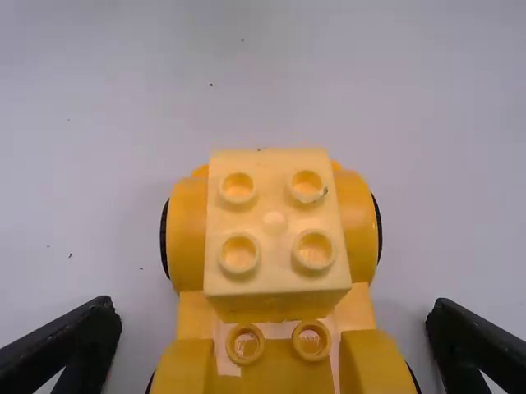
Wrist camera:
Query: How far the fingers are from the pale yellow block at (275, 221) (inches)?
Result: 1.4
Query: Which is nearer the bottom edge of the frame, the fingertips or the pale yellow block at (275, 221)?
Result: the fingertips
